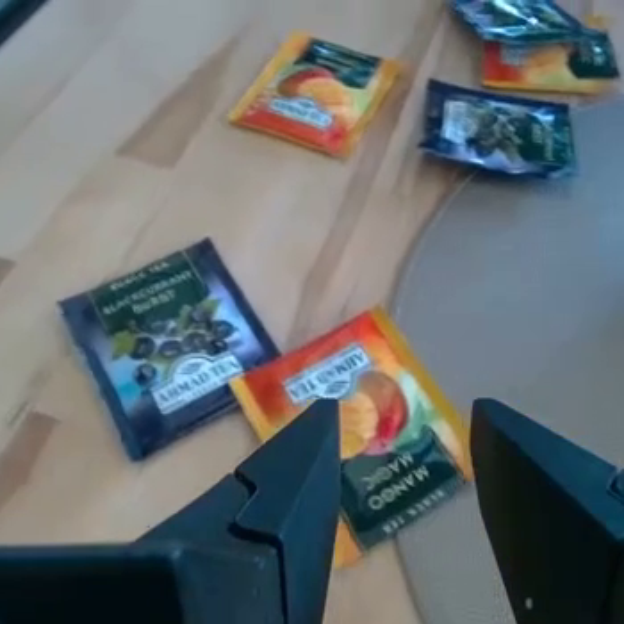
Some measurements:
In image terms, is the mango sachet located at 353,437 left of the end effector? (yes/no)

yes

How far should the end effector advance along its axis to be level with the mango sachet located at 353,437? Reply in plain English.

The mango sachet located at 353,437 lies ahead of the gripper tips, along the gripper axis, by 0.079 m.

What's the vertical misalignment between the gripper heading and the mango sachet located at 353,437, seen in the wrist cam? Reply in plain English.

The TCP, moving up or down in the tool frame to center on the mango sachet located at 353,437, needs to go 0.053 m down.

